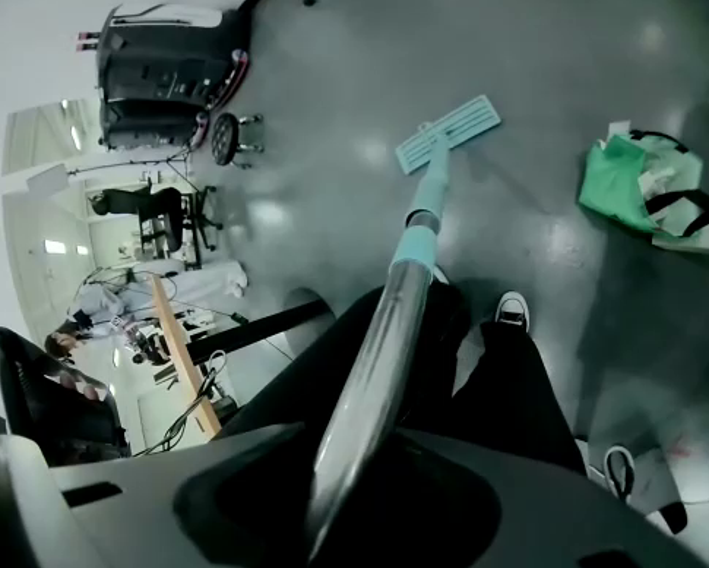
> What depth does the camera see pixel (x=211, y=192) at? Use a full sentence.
The range from the camera to pixel (x=211, y=192) is 1.84 m.
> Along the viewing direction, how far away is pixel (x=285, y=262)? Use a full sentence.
Pixel (x=285, y=262) appears at a camera distance of 1.33 m.
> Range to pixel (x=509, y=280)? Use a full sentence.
From where the picture was taken, pixel (x=509, y=280) is about 0.62 m away.
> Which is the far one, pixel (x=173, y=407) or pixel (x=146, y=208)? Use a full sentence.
In this photo, of pixel (x=173, y=407) and pixel (x=146, y=208), the more distant one is pixel (x=173, y=407).
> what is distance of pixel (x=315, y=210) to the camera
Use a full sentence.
The camera is separated from pixel (x=315, y=210) by 1.09 m.
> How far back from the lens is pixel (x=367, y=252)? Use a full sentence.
In camera coordinates, pixel (x=367, y=252) has a depth of 0.94 m.
